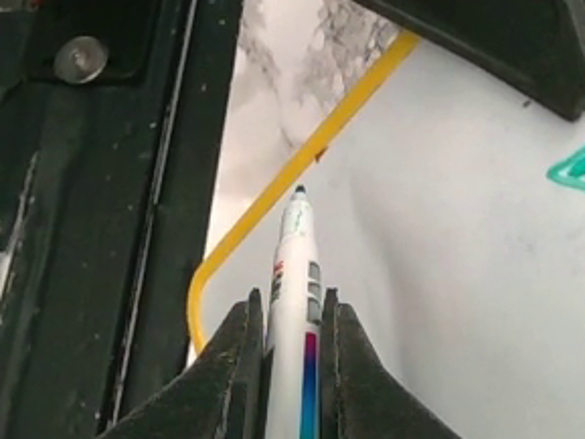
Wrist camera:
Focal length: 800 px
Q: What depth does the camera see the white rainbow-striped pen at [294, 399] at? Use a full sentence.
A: The estimated depth of the white rainbow-striped pen at [294, 399] from the camera is 0.118 metres.
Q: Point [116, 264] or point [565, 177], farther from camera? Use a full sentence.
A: Given point [116, 264] and point [565, 177], the farther one from the lens is point [116, 264].
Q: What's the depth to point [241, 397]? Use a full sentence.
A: Point [241, 397] appears at a camera distance of 0.106 metres.
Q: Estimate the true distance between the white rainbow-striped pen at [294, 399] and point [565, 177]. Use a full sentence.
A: The distance separating the white rainbow-striped pen at [294, 399] and point [565, 177] is roughly 0.101 metres.
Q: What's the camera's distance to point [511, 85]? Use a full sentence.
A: Point [511, 85] is at a depth of 0.187 metres.
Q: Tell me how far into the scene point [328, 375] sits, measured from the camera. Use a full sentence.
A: Point [328, 375] has a depth from the camera of 0.122 metres.
